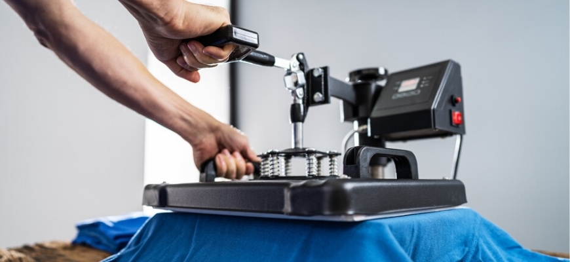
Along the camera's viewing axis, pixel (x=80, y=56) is 116 cm out.
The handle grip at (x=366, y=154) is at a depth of 80 cm.
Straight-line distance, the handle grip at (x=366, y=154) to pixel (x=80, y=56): 65 cm.
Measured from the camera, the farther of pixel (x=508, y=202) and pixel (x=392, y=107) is pixel (x=508, y=202).
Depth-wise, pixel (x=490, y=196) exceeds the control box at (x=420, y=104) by 50 cm.
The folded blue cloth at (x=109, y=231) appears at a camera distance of 127 cm.
